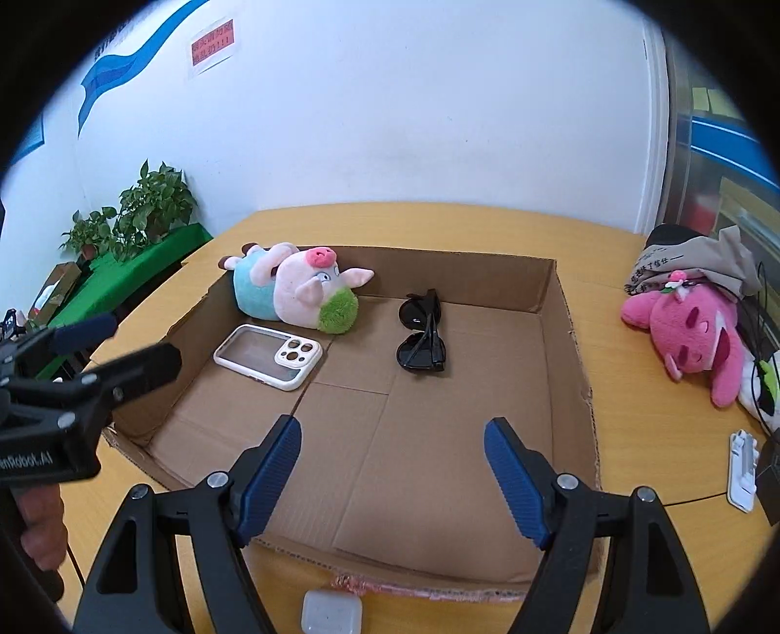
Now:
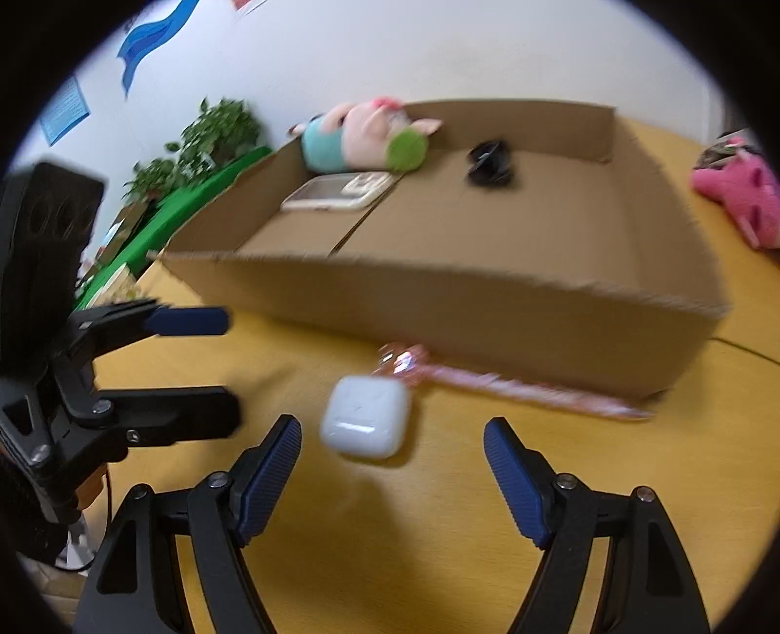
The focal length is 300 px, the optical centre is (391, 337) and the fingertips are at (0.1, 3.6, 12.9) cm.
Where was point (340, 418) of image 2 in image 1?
[315, 624]
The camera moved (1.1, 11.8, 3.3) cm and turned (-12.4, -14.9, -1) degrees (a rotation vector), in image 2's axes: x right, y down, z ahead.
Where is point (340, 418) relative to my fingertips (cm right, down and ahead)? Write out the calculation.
Match in image 1: (315, 624)
Lens distortion: too large to triangulate
Depth by eye ≈ 14.1 cm
Right of the camera = (x - centre x) · depth / focal length = (340 - 391) · 14.1 / 300 = -2.4 cm
Down from the camera = (y - centre y) · depth / focal length = (418 - 337) · 14.1 / 300 = 3.8 cm
Offset = (right, down, depth) - fingertips = (-2.4, 3.8, 14.1) - (0.1, 3.6, 12.9) = (-2.5, 0.2, 1.2) cm
Between the fingers? maybe
